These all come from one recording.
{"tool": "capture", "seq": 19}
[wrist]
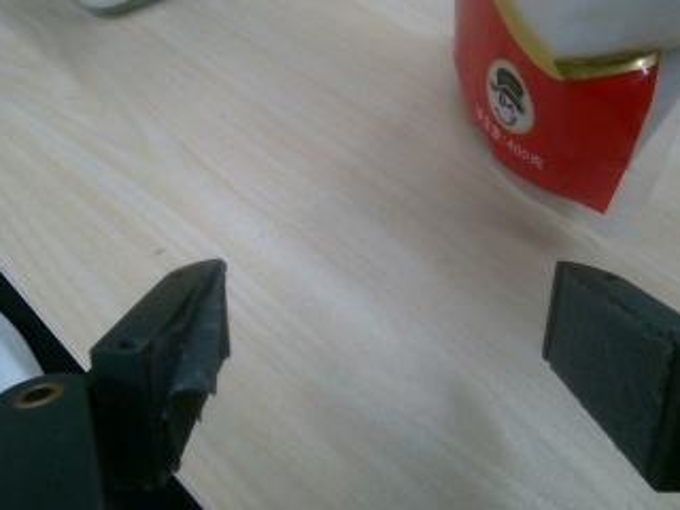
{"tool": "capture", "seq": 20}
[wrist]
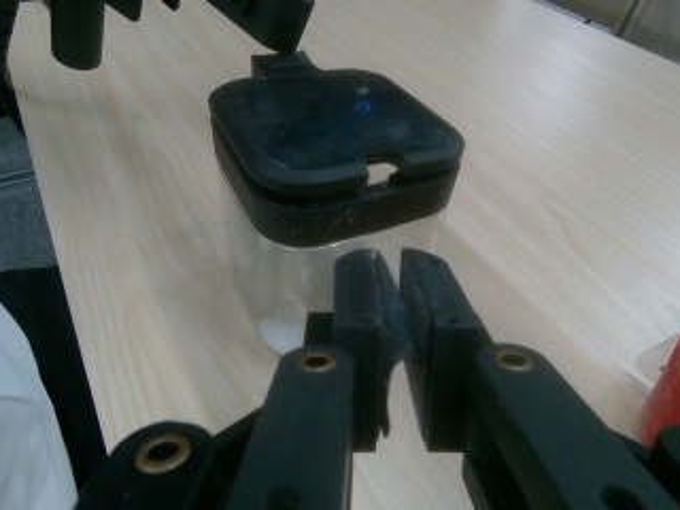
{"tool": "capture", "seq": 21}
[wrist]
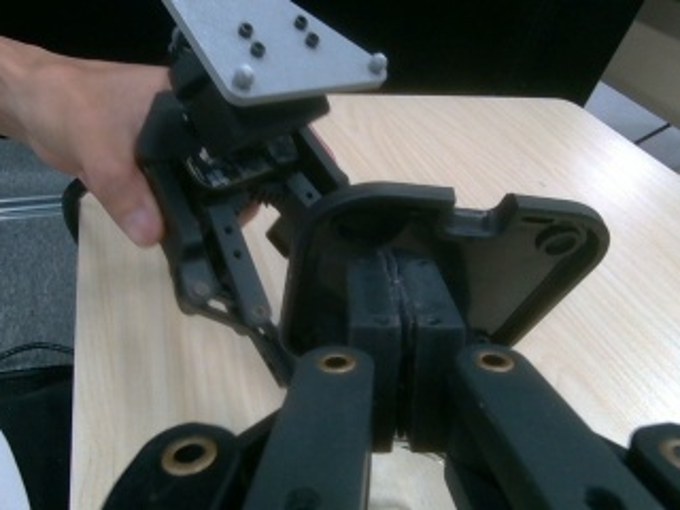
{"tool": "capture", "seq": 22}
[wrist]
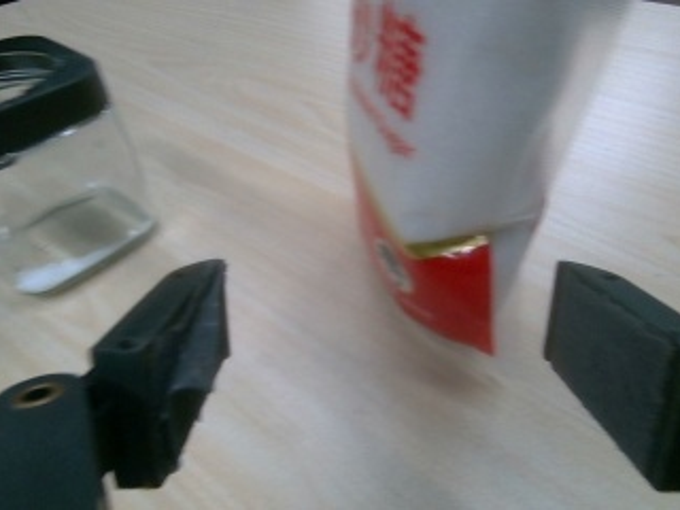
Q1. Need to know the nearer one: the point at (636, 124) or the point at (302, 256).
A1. the point at (302, 256)

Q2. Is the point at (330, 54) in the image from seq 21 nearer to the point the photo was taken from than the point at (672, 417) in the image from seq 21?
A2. yes

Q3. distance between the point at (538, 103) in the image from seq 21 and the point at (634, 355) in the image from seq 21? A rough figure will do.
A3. around 408 mm

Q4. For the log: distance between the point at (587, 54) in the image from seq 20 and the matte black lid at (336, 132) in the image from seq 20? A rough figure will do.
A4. around 450 mm

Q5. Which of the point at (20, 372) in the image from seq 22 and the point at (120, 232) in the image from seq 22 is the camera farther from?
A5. the point at (120, 232) in the image from seq 22

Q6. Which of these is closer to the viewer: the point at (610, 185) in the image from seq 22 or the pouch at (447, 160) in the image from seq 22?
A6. the pouch at (447, 160) in the image from seq 22

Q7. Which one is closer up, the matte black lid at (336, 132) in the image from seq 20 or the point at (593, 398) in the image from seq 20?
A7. the matte black lid at (336, 132) in the image from seq 20

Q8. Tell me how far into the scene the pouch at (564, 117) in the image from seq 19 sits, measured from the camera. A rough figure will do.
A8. around 120 mm

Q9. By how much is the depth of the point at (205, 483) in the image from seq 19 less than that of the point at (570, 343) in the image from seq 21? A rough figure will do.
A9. 177 mm

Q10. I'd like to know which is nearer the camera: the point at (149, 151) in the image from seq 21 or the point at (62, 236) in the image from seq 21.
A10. the point at (149, 151) in the image from seq 21

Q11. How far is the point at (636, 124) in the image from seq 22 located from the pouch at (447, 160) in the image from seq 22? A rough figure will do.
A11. around 236 mm

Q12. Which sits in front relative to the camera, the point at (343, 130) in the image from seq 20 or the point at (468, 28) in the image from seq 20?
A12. the point at (343, 130) in the image from seq 20

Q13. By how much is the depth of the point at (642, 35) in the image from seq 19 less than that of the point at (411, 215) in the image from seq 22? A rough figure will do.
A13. 31 mm

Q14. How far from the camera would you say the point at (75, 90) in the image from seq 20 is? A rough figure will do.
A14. around 329 mm

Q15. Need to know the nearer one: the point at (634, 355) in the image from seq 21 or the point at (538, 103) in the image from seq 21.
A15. the point at (634, 355) in the image from seq 21

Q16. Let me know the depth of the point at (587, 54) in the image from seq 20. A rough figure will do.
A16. around 473 mm

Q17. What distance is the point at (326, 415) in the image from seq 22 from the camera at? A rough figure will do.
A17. around 161 mm

